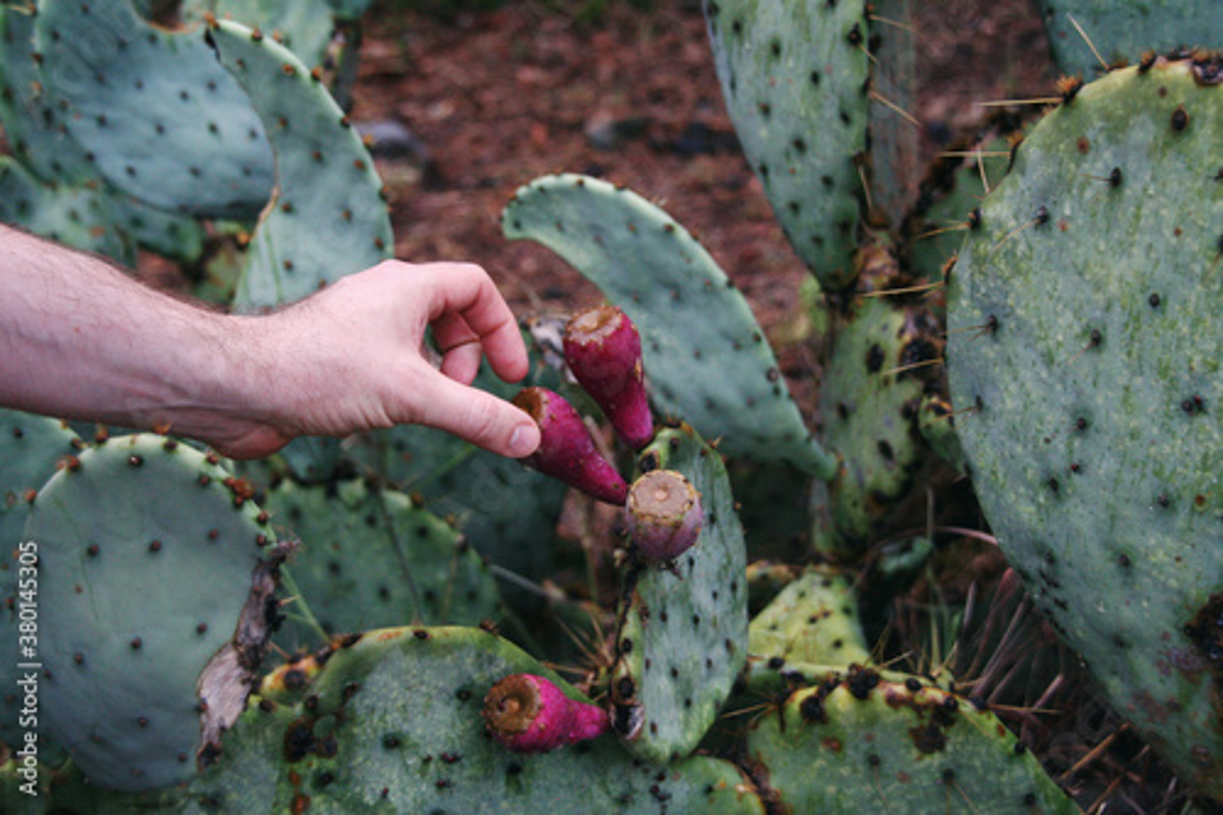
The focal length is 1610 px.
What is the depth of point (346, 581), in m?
1.009
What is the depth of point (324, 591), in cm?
101.1
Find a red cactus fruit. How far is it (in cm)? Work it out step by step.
Pixel: (612, 370)
Endpoints: (588, 309), (642, 446)
Apparent size = sqrt((642 - 588)^2 + (446 - 309)^2) = 147 px
True size ≈ 7.0 cm
Distance = focal length * true size / apparent size = 1610 * 7.0 / 147 = 76.7 cm
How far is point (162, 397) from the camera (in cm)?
79.0
